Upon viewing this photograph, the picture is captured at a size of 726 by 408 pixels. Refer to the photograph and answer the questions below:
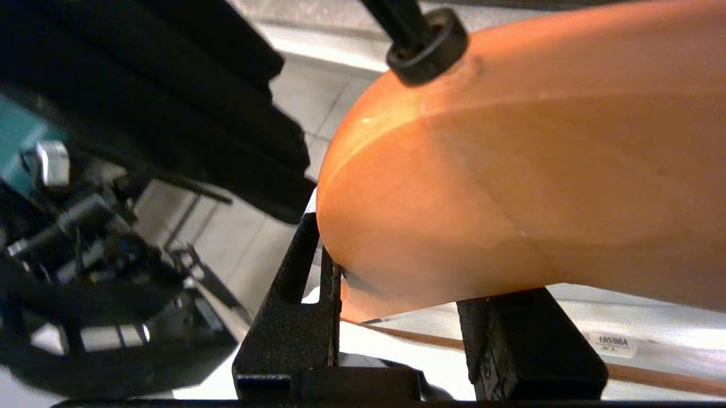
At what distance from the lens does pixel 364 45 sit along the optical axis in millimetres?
929

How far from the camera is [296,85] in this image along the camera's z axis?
1.448 meters

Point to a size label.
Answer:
(612,343)

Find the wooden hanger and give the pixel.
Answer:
(510, 181)
